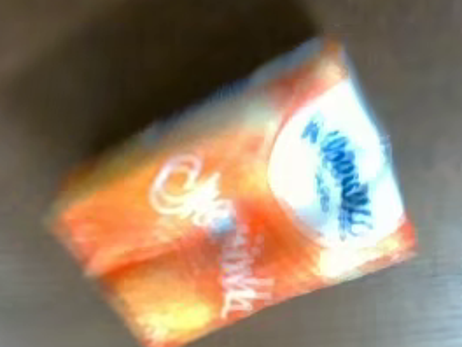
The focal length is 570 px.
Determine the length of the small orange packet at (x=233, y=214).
7.6cm.
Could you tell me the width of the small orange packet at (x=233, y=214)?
5.1cm.
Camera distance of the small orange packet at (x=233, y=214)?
13.2cm.
